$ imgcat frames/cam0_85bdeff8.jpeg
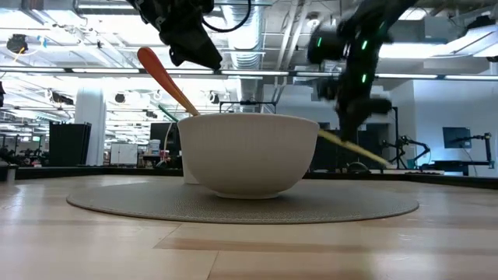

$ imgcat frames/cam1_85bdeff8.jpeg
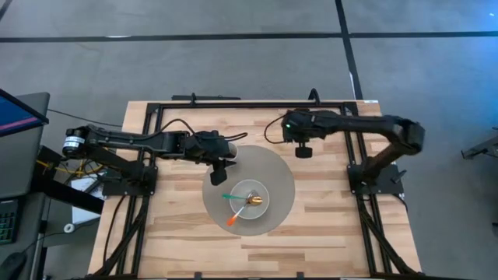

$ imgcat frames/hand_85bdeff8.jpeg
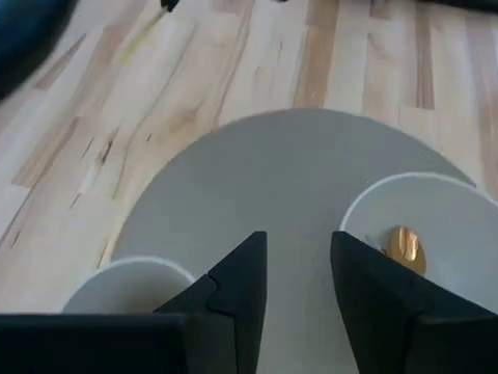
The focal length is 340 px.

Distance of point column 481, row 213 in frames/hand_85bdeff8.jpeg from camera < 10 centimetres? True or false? False.
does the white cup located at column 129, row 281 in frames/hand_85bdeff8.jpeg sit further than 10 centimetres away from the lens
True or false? True.
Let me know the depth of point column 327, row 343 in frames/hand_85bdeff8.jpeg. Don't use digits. Twenty-seven centimetres.
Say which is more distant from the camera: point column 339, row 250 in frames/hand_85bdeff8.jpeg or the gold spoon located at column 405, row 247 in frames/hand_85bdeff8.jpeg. The gold spoon located at column 405, row 247 in frames/hand_85bdeff8.jpeg.
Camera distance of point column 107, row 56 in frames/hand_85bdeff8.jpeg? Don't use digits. Forty-two centimetres.
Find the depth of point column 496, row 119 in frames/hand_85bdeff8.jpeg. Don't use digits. Thirty-eight centimetres.
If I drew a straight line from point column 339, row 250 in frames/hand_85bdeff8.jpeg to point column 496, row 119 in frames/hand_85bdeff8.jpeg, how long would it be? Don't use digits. Forty-one centimetres.
